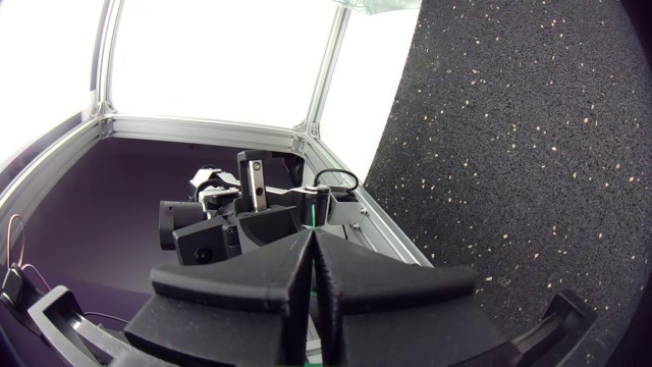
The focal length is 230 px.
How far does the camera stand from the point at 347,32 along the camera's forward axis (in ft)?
2.086

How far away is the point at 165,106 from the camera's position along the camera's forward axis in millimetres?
616

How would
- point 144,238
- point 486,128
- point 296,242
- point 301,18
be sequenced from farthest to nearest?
point 144,238, point 301,18, point 486,128, point 296,242

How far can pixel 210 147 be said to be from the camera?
8.922 ft

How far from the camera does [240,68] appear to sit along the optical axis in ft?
2.141

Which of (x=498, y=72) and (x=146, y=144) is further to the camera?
(x=146, y=144)

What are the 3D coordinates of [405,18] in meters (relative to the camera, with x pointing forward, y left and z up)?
(0.398, -0.195, 0.334)

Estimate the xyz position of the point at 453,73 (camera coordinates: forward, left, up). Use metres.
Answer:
(0.293, -0.215, 0.154)

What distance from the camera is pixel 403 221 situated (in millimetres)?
385

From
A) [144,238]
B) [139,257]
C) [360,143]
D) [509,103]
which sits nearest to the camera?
[509,103]

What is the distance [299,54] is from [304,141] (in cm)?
29.4

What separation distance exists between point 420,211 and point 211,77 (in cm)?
67.9

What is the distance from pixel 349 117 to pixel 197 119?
46.6cm

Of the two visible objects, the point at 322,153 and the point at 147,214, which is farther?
the point at 147,214

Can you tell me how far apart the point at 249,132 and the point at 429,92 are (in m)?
0.555

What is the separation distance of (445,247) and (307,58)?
67.4cm

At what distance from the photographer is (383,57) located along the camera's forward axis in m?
0.476

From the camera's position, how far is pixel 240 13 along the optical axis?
564mm

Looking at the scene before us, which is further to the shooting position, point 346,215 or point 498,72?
point 346,215

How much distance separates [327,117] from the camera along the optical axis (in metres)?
0.727

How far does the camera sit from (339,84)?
0.668 meters

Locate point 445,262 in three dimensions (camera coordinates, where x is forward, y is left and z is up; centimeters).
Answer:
(29.1, -19.4, -13.6)

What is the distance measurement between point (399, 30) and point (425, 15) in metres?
0.089
